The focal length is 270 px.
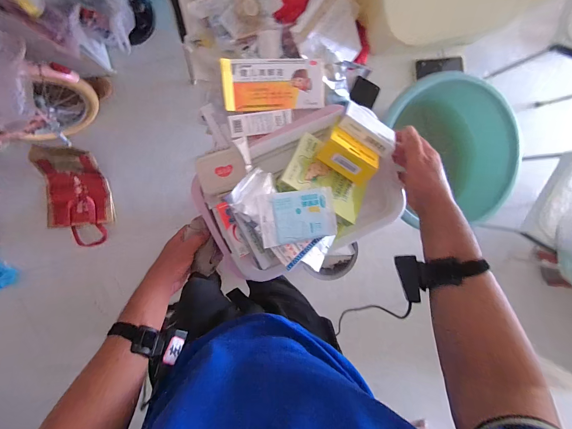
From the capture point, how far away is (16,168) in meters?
1.276

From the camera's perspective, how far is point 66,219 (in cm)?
127.3

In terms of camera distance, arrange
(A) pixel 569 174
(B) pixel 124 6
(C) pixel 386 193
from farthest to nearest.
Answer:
(A) pixel 569 174 → (B) pixel 124 6 → (C) pixel 386 193

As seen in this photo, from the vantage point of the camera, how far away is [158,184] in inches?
69.43

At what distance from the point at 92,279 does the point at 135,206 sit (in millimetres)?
503

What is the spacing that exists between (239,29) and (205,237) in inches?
17.06

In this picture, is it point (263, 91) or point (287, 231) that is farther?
point (263, 91)

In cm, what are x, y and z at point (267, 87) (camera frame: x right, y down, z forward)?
(-3.8, -25.7, 54.8)

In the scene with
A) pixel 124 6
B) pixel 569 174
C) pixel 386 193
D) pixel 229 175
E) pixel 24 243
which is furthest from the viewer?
pixel 24 243

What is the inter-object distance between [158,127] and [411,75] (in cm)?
130.3

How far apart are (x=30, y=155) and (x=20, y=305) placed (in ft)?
2.729

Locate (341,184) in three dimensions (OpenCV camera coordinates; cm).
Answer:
(9.2, -5.1, 45.8)

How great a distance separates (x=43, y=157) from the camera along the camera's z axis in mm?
1214

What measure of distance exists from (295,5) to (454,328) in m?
0.665

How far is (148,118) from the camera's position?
1436 millimetres

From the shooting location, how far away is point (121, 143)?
1.465 metres

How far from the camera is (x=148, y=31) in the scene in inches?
45.57

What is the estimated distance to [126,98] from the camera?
129.3 cm

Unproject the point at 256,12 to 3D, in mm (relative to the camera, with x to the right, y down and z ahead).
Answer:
(-62, -425, 565)

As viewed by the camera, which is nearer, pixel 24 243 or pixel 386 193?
pixel 386 193

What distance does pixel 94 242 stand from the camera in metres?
1.309

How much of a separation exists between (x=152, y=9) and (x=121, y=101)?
441 millimetres

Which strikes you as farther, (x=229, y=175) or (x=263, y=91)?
(x=263, y=91)
